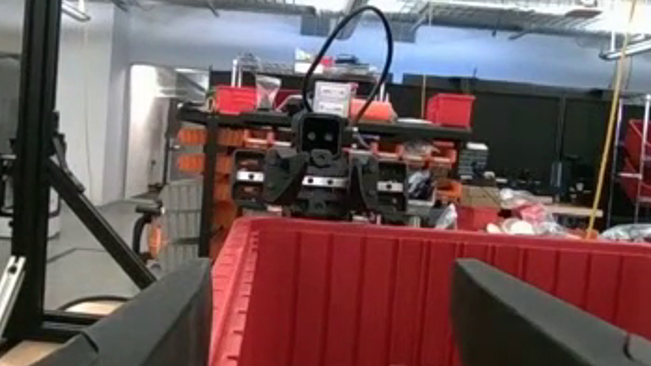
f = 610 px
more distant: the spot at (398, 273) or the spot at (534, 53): spot at (534, 53)
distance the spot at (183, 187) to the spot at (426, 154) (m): 1.13
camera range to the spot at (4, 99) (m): 4.91
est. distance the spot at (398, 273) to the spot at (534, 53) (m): 4.87
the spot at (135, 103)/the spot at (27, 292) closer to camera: spot at (27, 292)
